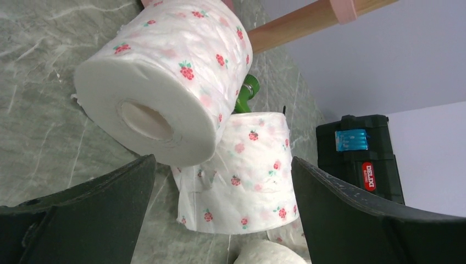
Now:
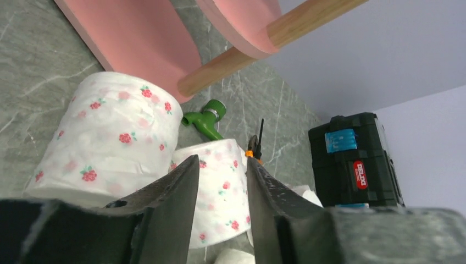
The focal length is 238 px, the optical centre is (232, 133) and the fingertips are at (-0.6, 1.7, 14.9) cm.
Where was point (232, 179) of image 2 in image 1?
[283, 159]
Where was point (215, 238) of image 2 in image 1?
[259, 225]
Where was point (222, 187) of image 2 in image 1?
[272, 166]
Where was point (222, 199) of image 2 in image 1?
[271, 180]
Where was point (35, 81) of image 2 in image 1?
[66, 5]
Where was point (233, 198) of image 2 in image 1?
[283, 182]
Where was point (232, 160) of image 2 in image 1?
[284, 138]
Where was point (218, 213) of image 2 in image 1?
[265, 196]
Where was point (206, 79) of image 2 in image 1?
[258, 44]
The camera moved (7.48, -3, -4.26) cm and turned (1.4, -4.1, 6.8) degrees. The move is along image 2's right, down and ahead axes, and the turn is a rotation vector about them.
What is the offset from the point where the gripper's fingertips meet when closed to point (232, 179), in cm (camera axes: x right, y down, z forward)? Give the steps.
In image 1: (283, 159)
Lens distortion: small
With the camera's turn undone = (283, 159) rotated by (-1.4, 4.1, -6.8) degrees = (304, 158)
Shift in x = 304 - 232 = 72 px
Pixels from centre = 304 - 232 = 72 px
Depth = (focal length * move right - pixels from centre * move ahead) / shift = (238 * 7.48 - 72 * (-4.26)) / 72 = (1780.24 - (-306.72)) / 72 = 2086.96 / 72 = 29.0 cm
Right of the camera = (x - centre x) * depth / focal length = (232 - 232) * 29.0 / 238 = 0.0 cm
Down from the camera = (y - centre y) * depth / focal length = (179 - 133) * 29.0 / 238 = 5.6 cm
From the fingertips = (right, down, depth) - fingertips = (0.0, 5.6, 29.0) - (-0.6, 1.7, 14.9) = (0.6, 3.9, 14.1) cm
Is that point where the fingertips would close? no
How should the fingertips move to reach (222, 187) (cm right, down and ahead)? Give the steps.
In image 1: (272, 166)
Lens distortion: small
With the camera's turn undone = (272, 166) rotated by (-1.4, 4.1, -6.8) degrees = (294, 166)
Shift in x = 294 - 222 = 72 px
Pixels from centre = 294 - 232 = 62 px
Depth = (focal length * move right - pixels from centre * move ahead) / shift = (238 * 7.48 - 62 * (-4.26)) / 72 = (1780.24 - (-264.12)) / 72 = 2044.36 / 72 = 28.4 cm
Right of the camera = (x - centre x) * depth / focal length = (222 - 232) * 28.4 / 238 = -1.2 cm
Down from the camera = (y - centre y) * depth / focal length = (187 - 133) * 28.4 / 238 = 6.4 cm
From the fingertips = (right, down, depth) - fingertips = (-1.2, 6.4, 28.4) - (-0.6, 1.7, 14.9) = (-0.6, 4.7, 13.5) cm
Is that point where the fingertips would close? no
